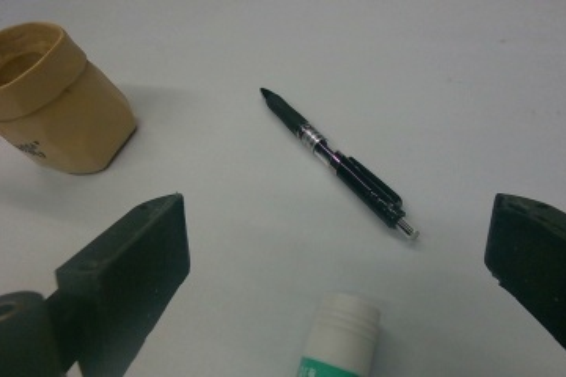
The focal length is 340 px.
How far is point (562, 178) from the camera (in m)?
0.163
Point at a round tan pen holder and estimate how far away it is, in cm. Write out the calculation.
Pixel: (49, 102)
Opposite edges: (11, 142), (84, 52)
Size in pixels = √((84 − 11)² + (142 − 52)²) = 116 px
Real size ≈ 7.0 cm
Distance = focal length × real size ÷ size in pixels = 340 × 7.0 ÷ 116 = 20.5 cm
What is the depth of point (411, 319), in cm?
14.3
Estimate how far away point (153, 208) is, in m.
0.080
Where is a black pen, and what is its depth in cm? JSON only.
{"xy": [379, 198], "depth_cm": 16.9}
